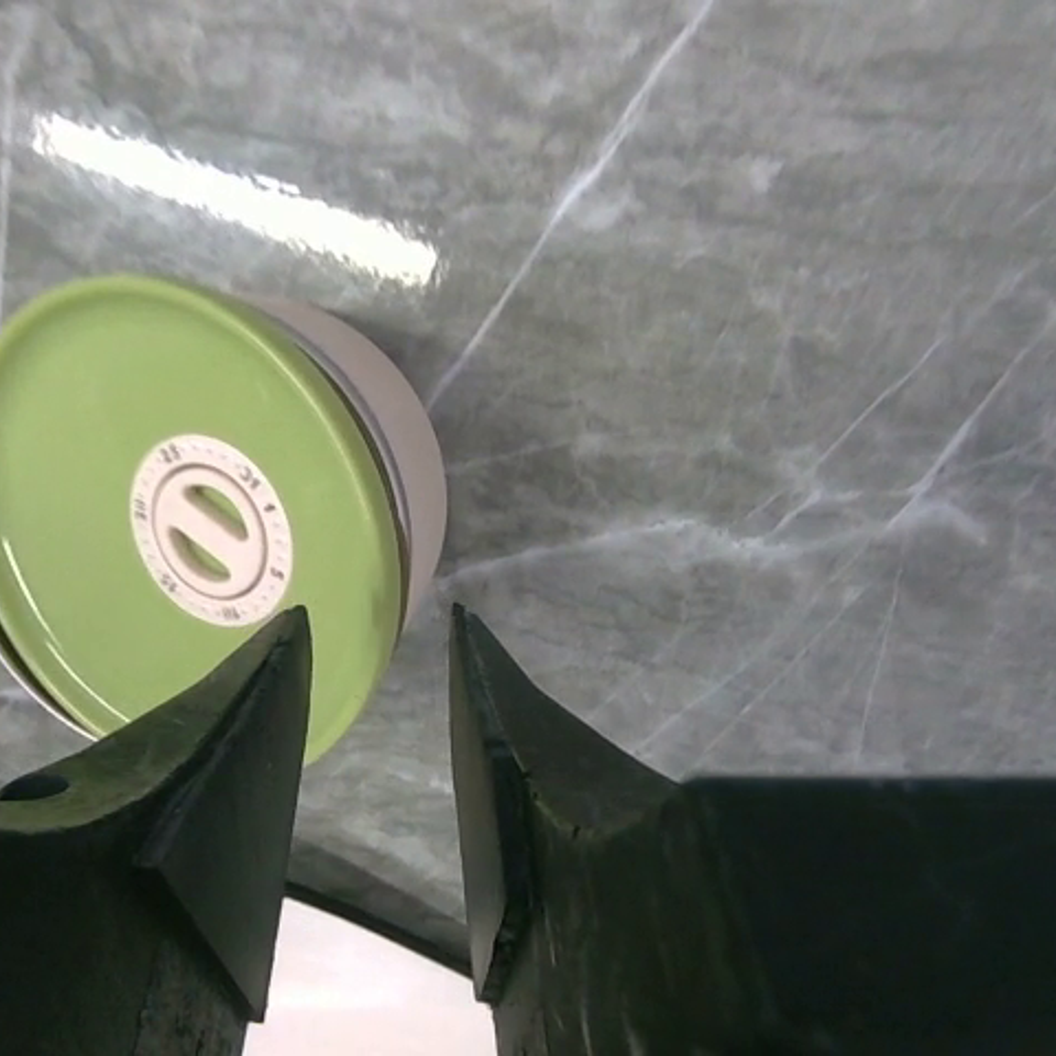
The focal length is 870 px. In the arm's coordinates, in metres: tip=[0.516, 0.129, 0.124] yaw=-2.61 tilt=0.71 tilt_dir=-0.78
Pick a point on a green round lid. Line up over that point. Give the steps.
Green round lid: at (172, 482)
Spot straight below the gripper: (397, 603)
Offset right in the picture: about -0.053 m
Offset up in the picture: about 0.020 m
Picture right, in the arm's axes = (cos(yaw), sin(yaw)) = (cos(-2.61), sin(-2.61)) = (-0.862, -0.507)
Picture up, in the arm's axes = (-sin(yaw), cos(yaw)) = (0.507, -0.862)
Move = offset right * picture right + offset up * picture up = -0.053 * (-0.862, -0.507) + 0.020 * (0.507, -0.862) = (0.056, 0.010) m
Target = tip + move = (0.516, 0.129) + (0.056, 0.010) = (0.572, 0.139) m
Distance to move = sqrt(0.056^2 + 0.010^2) = 0.057 m
Lined up already (within 0.02 m)? 0.057 >= 0.02, so no
